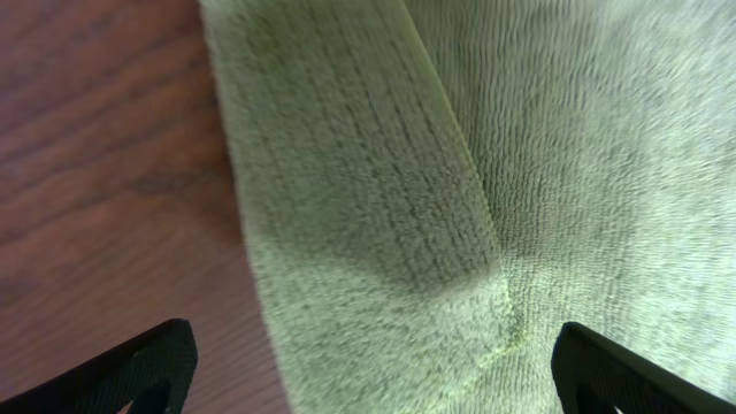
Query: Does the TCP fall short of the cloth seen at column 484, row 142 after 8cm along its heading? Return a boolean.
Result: false
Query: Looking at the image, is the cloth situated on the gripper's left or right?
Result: right
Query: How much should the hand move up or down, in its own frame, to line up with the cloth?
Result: 3.6cm up
